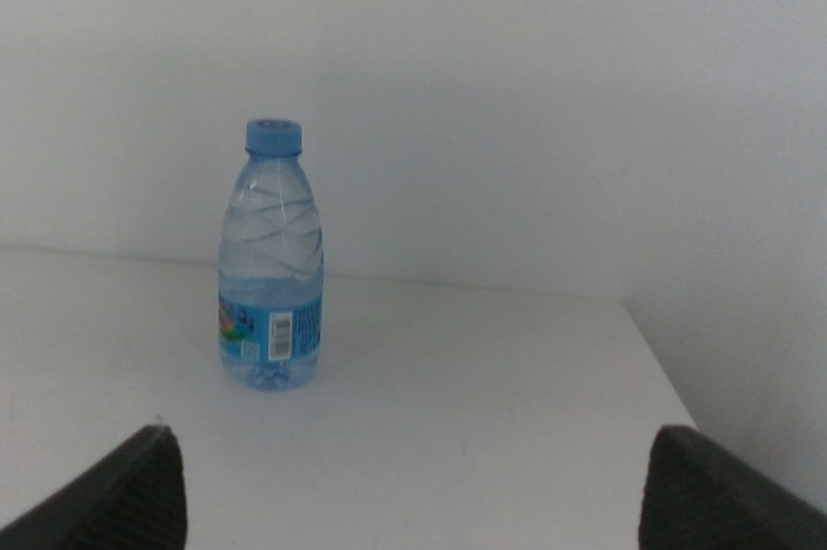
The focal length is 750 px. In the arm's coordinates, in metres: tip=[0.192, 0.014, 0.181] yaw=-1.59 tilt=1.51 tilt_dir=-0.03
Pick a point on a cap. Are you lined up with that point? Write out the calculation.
Cap: at (272, 134)
Spot straight below the gripper: below the picture
Gap right in the picture: about -0.063 m
Gap up in the picture: about 0.327 m
Picture right, in the arm's axes = (cos(yaw), sin(yaw)) = (cos(-1.59), sin(-1.59)) = (-0.019, -1.000)
Picture up, in the arm's axes = (-sin(yaw), cos(yaw)) = (1.000, -0.019)
Move = gap right * picture right + gap up * picture up = -0.063 * (-0.019, -1.000) + 0.327 * (1.000, -0.019) = (0.328, 0.057) m
Goal = tip + move = (0.192, 0.014) + (0.328, 0.057) = (0.520, 0.071) m
Distance to move = sqrt(0.328^2 + 0.057^2) = 0.333 m
Lined up (within 0.02 m)? 0.333 >= 0.02, so no
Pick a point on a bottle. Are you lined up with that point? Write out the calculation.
Bottle: at (272, 234)
Spot straight below the gripper: below the picture
Gap right in the picture: about -0.059 m
Gap up in the picture: about 0.319 m
Picture right, in the arm's axes = (cos(yaw), sin(yaw)) = (cos(-1.59), sin(-1.59)) = (-0.019, -1.000)
Picture up, in the arm's axes = (-sin(yaw), cos(yaw)) = (1.000, -0.019)
Move = gap right * picture right + gap up * picture up = -0.059 * (-0.019, -1.000) + 0.319 * (1.000, -0.019) = (0.320, 0.053) m
Goal = tip + move = (0.192, 0.014) + (0.320, 0.053) = (0.512, 0.067) m
Distance to move = sqrt(0.320^2 + 0.053^2) = 0.324 m
Lined up (within 0.02 m)? 0.324 >= 0.02, so no
